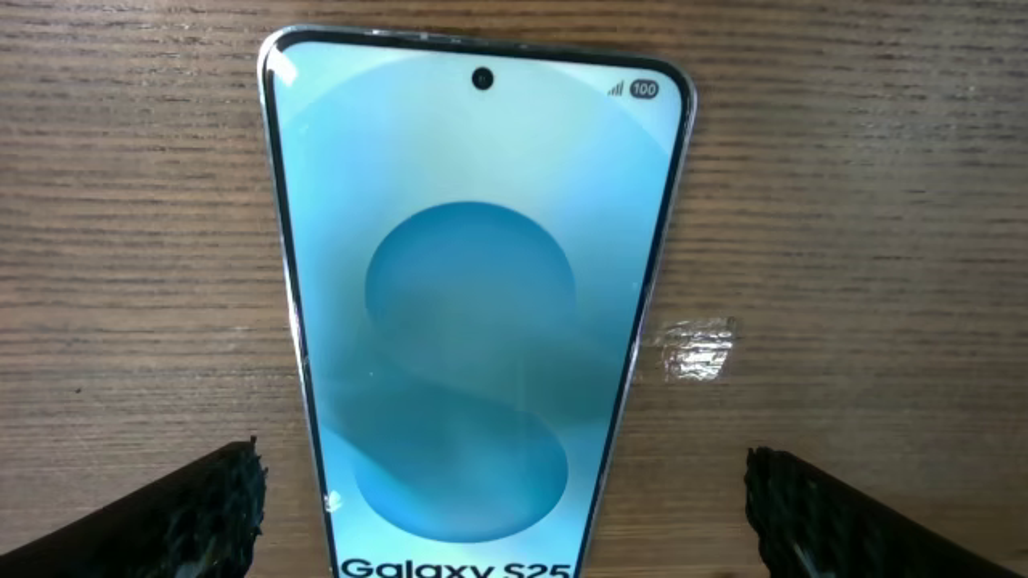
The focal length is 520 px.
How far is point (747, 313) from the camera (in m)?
0.120
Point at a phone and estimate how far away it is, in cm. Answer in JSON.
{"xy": [476, 158], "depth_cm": 9.1}
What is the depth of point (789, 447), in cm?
14.1
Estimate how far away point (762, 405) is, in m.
0.133
